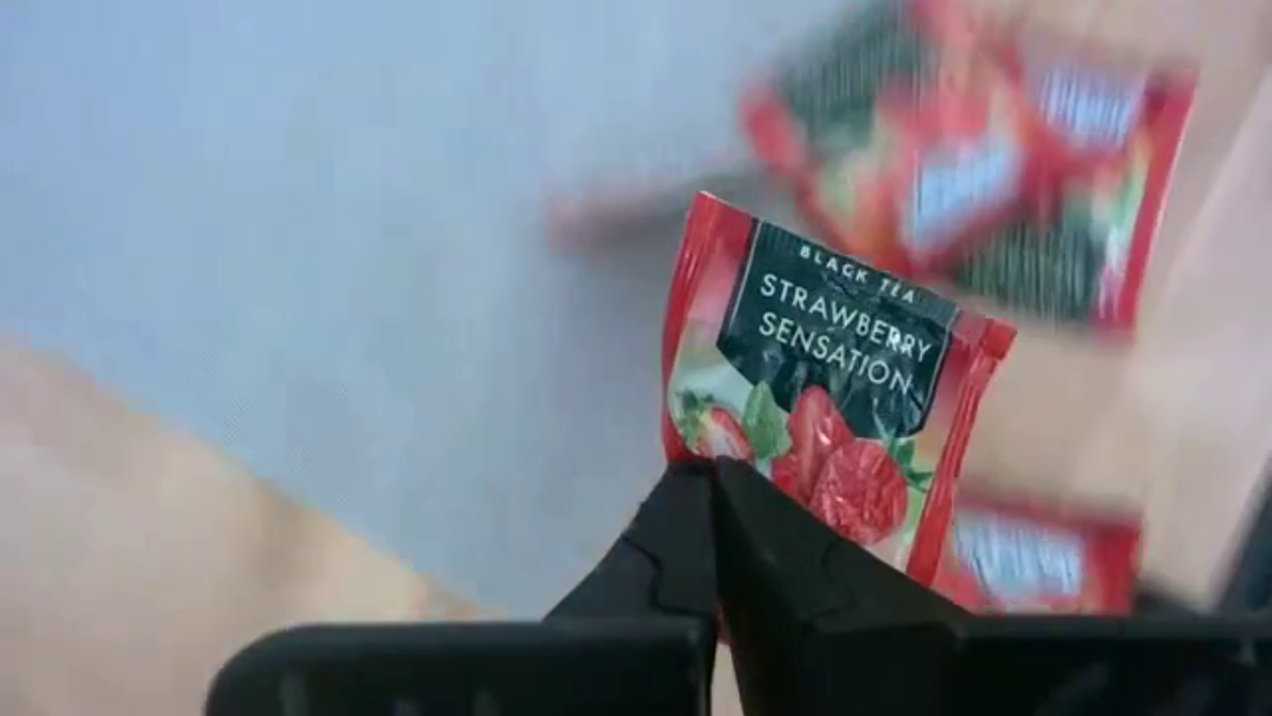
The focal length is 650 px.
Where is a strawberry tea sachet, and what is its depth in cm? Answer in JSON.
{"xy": [827, 364], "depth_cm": 12.3}
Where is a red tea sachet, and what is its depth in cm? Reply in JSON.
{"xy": [895, 126], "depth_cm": 17.3}
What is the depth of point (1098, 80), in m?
0.178
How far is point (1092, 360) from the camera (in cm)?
17.5
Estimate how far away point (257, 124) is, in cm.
19.3
